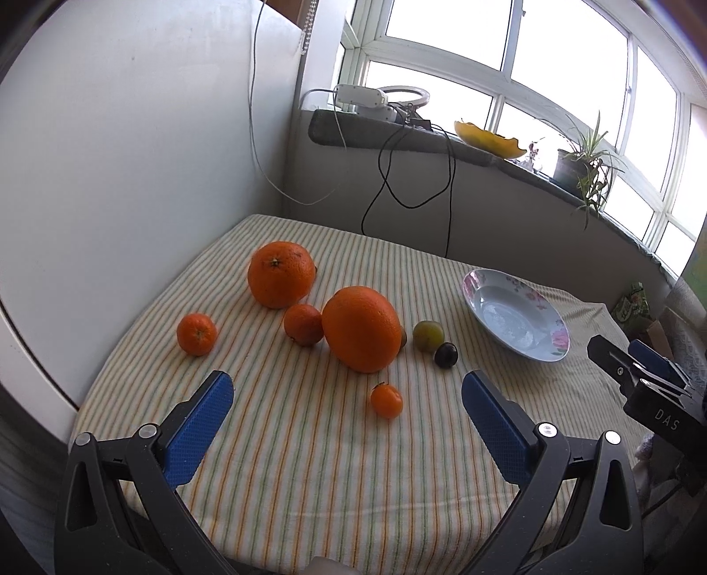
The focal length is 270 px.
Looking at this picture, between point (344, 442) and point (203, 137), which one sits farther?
point (203, 137)

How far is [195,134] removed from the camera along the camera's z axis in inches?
9.81

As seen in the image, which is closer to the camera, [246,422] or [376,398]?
[246,422]

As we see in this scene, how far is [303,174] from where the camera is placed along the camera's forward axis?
587mm

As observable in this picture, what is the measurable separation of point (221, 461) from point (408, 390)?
16.3 centimetres

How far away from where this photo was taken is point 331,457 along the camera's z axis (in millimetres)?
166

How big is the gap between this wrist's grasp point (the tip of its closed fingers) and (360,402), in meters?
0.094

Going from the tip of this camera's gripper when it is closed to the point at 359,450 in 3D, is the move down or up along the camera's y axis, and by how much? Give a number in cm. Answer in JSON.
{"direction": "down", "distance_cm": 7.9}

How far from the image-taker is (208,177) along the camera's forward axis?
12.21 inches

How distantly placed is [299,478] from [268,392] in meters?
0.074

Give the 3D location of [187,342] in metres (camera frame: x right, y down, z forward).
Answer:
(-0.135, 0.041, 0.196)

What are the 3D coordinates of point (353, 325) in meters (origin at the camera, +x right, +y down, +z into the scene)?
(0.004, 0.024, 0.208)

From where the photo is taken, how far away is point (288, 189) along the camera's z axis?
24.13 inches

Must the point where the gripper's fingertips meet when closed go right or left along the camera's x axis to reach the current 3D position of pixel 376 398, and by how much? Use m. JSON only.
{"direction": "right", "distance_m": 0.022}

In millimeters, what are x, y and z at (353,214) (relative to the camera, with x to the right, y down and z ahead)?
(14, -187, 626)

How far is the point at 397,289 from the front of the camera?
340 mm

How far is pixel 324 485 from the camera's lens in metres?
0.148

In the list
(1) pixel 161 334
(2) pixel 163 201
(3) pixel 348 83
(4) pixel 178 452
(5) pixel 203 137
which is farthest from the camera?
(3) pixel 348 83

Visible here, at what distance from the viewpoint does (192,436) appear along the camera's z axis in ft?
0.222

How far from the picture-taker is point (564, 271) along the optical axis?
0.615 meters

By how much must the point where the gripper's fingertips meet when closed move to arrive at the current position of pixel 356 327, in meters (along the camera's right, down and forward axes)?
(0.007, -0.009, 0.077)

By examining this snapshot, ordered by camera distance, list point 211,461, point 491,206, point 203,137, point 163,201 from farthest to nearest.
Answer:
point 491,206 → point 203,137 → point 163,201 → point 211,461

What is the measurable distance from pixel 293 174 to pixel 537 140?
4.130ft

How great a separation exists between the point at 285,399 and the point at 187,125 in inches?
12.15

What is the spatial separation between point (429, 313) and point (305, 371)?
16.9 centimetres

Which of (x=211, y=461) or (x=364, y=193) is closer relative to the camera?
(x=211, y=461)

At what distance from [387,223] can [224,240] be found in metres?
0.393
